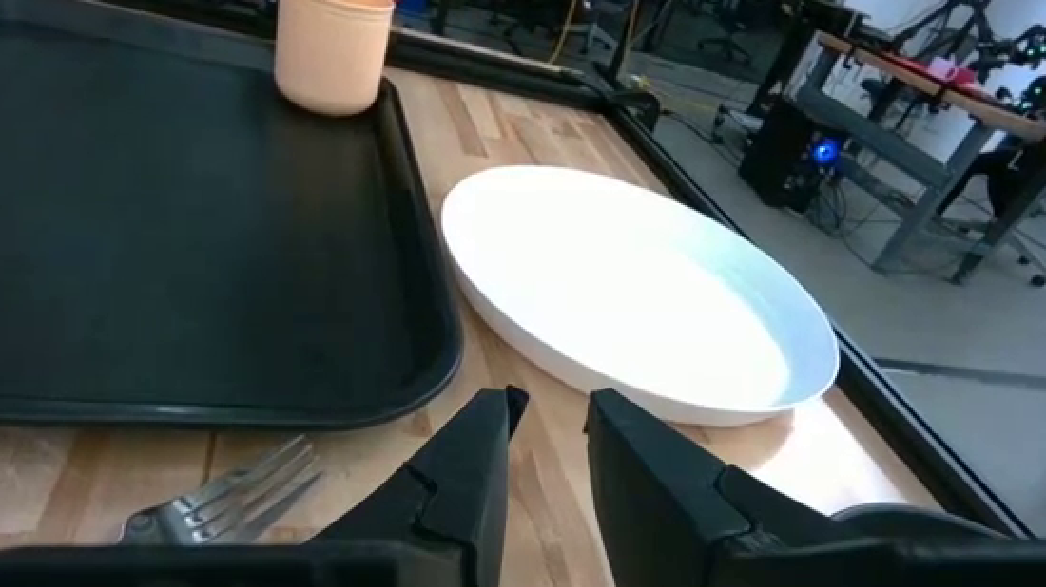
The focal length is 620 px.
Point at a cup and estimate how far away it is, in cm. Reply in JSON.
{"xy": [335, 14], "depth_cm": 46.1}
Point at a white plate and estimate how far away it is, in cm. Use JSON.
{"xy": [639, 301], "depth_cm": 42.2}
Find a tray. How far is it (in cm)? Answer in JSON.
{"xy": [170, 263], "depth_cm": 32.0}
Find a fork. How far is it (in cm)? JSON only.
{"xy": [221, 515], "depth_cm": 21.3}
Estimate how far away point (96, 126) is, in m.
0.399
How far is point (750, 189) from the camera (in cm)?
378.1
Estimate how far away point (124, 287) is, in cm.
29.8
